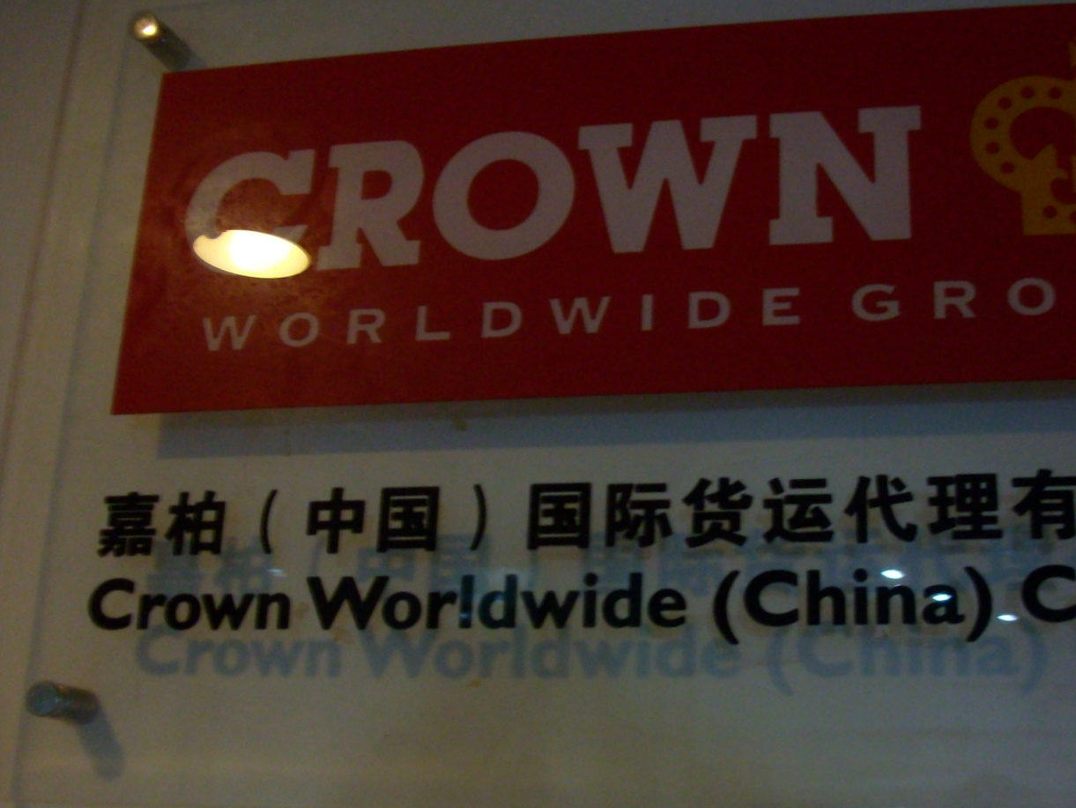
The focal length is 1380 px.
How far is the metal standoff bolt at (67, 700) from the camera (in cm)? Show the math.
Opposite edges: (25, 695), (100, 710)
Real span ≈ 4.7 cm
Span in pixels = √((100 − 25)² + (710 − 695)²) = 76 px
Depth = focal length × real span / span in pixels = 1380 × 4.7 / 76 = 85.3 cm
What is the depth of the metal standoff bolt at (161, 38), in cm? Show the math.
Opposite edges: (135, 16), (187, 67)
Real span ≈ 5.2 cm
Span in pixels = √((187 − 135)² + (67 − 16)²) = 73 px
Depth = focal length × real span / span in pixels = 1380 × 5.2 / 73 = 98.3 cm
